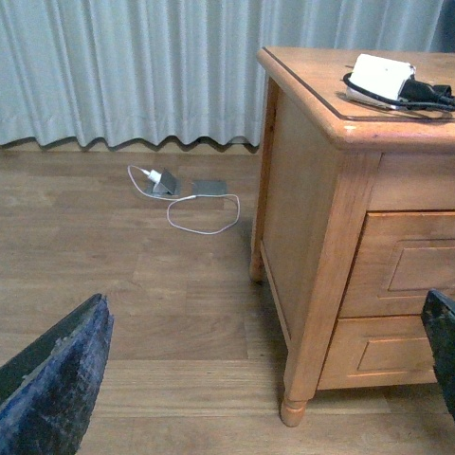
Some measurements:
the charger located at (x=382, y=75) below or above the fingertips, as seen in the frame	above
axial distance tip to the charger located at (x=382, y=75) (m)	0.27
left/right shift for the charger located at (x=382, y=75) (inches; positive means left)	-5
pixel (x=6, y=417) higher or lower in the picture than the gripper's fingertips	lower
